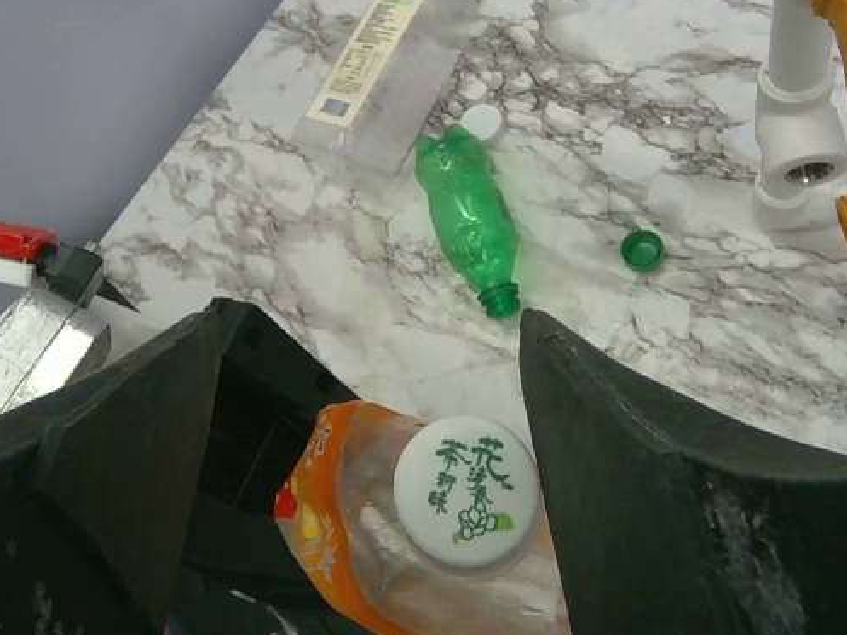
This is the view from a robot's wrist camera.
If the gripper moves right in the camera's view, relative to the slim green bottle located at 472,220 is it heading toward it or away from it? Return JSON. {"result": "toward it"}
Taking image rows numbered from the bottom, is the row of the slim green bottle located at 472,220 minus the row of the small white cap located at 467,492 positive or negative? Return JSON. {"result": "positive"}
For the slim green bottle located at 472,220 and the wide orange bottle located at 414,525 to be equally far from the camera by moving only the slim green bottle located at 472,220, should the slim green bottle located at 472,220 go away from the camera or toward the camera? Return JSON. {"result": "toward the camera"}
